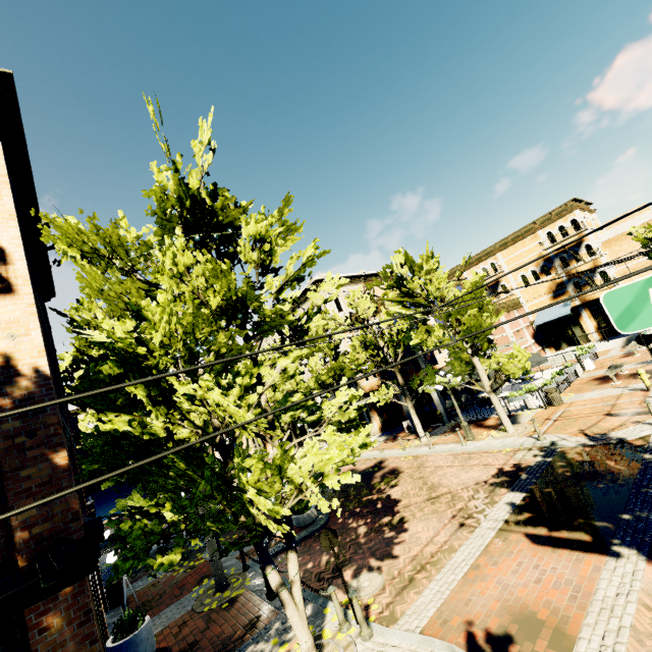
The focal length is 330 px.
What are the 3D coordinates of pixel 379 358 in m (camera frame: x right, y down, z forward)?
(3.29, 1.97, 20.06)

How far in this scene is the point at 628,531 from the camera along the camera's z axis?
23.1 feet

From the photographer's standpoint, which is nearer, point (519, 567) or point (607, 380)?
point (519, 567)

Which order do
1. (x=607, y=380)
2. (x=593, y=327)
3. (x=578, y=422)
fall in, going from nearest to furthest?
(x=578, y=422) < (x=607, y=380) < (x=593, y=327)

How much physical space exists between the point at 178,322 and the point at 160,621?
430 inches

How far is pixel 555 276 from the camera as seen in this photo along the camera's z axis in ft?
97.8

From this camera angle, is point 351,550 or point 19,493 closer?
point 19,493

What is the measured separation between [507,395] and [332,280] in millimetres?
14310

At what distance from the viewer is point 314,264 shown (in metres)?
7.43

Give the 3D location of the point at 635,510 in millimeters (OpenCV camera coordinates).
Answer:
(7161, 4283, 7551)

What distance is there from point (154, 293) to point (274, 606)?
8.92 metres

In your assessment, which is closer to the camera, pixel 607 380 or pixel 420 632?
pixel 420 632

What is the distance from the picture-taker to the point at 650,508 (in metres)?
7.43

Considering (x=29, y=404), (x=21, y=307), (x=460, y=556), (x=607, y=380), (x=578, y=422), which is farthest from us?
(x=607, y=380)

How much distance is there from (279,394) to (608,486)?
23950 millimetres

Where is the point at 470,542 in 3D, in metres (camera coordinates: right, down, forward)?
(3.84, 5.76, 8.68)

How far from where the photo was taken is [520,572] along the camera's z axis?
23.1ft

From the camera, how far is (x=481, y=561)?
7.80 meters

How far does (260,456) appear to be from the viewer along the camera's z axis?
19.7ft

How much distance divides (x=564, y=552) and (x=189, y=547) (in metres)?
16.5

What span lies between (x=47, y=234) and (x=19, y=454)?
4.17 metres

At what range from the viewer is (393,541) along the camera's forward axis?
33.3ft

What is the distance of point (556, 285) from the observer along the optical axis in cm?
2988
